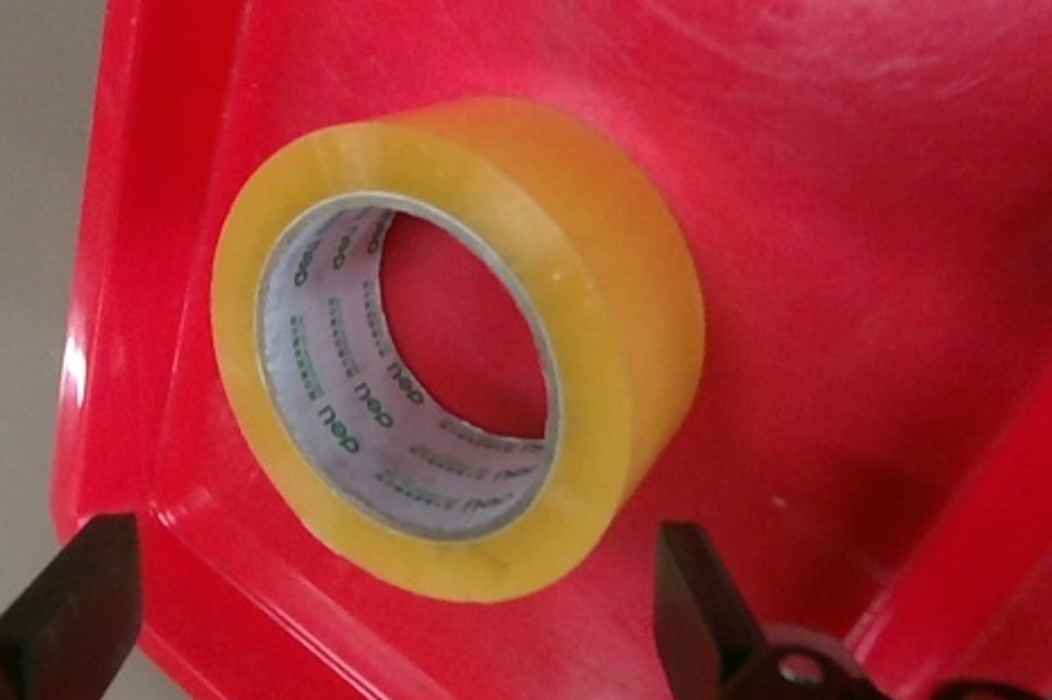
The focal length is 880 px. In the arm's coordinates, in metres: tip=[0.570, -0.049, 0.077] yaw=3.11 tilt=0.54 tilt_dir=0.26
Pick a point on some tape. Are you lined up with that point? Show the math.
Tape: at (450, 510)
Where the gripper would land: (565, 383)
Offset right in the image ~ -0.012 m
Offset up in the image ~ -0.019 m
Image right, in the arm's axes = (cos(yaw), sin(yaw)) = (cos(3.11), sin(3.11)) = (-1.000, 0.032)
Image up, in the arm's axes = (-sin(yaw), cos(yaw)) = (-0.032, -1.000)
Move = offset right * image right + offset up * image up = -0.012 * (-1.000, 0.032) + (-0.019) * (-0.032, -1.000) = (0.013, 0.019) m
Target = tip + move = (0.570, -0.049) + (0.013, 0.019) = (0.583, -0.030) m
Distance to move = sqrt(0.013**2 + 0.019**2) = 0.023 m
Lined up (within 0.02 m)? 0.023 >= 0.02, so no
